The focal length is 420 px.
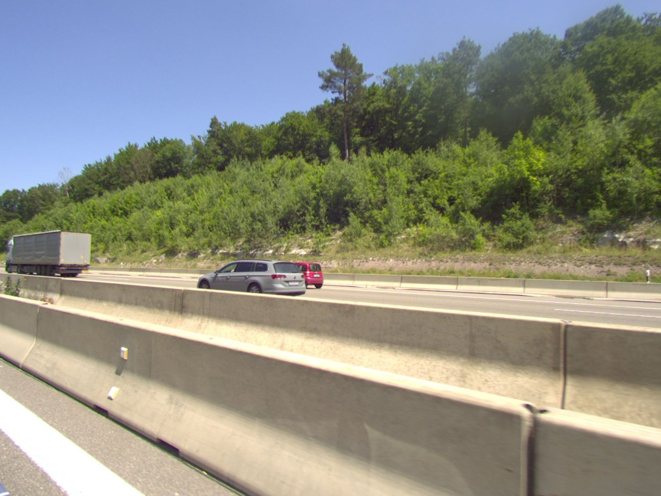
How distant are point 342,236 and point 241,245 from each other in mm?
13861

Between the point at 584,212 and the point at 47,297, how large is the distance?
3189cm

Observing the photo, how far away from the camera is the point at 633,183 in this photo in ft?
88.7

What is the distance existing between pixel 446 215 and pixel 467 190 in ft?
9.92

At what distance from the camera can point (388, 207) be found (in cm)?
3719

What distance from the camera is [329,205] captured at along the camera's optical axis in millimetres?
44501

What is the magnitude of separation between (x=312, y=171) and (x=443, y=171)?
14098 millimetres

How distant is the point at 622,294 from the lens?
20.7m

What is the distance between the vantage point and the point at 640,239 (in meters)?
26.5

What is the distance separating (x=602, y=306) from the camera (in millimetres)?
17231

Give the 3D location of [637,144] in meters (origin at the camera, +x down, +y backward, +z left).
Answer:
(-6.60, -29.35, -20.10)

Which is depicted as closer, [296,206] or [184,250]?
[296,206]

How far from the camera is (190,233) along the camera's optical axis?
5564 cm

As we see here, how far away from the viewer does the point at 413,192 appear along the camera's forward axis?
40.9m

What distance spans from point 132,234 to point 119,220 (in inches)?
454

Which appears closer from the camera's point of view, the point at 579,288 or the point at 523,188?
the point at 579,288

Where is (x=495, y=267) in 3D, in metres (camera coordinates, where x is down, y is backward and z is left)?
(1.23, -28.57, -10.74)

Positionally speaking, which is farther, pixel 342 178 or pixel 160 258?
pixel 160 258

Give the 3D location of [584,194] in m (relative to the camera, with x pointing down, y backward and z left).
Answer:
(-3.60, -30.55, -17.52)

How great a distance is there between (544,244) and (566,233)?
5.58ft

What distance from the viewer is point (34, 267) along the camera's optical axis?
3937 centimetres

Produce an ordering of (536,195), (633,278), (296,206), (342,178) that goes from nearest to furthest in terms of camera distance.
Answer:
(633,278)
(536,195)
(342,178)
(296,206)

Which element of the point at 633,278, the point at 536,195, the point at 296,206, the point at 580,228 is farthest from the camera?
the point at 296,206
